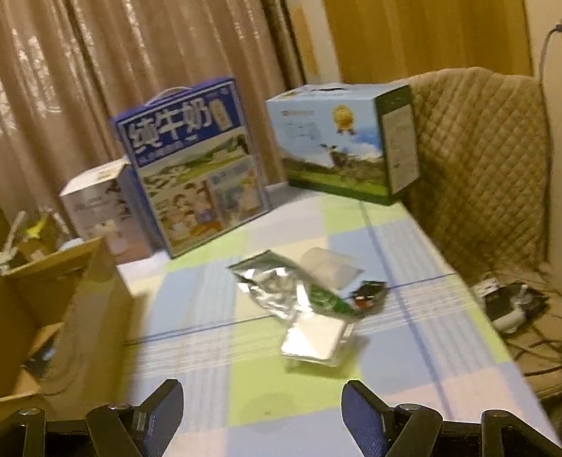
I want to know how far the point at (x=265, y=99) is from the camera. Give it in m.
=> It's roughly 1.644 m from the lens.
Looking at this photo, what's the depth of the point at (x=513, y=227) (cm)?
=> 91.2 cm.
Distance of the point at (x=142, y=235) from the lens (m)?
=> 0.748 m, roughly.
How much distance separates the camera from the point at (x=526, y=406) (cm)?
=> Looks like 30.8 cm.
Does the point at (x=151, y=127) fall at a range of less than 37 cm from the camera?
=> no
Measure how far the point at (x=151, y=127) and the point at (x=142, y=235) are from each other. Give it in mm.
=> It comes to 219 mm.
